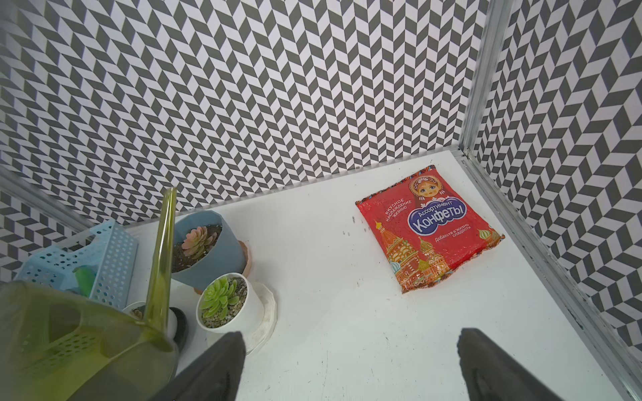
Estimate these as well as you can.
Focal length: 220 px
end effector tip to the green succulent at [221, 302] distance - 35.4 cm
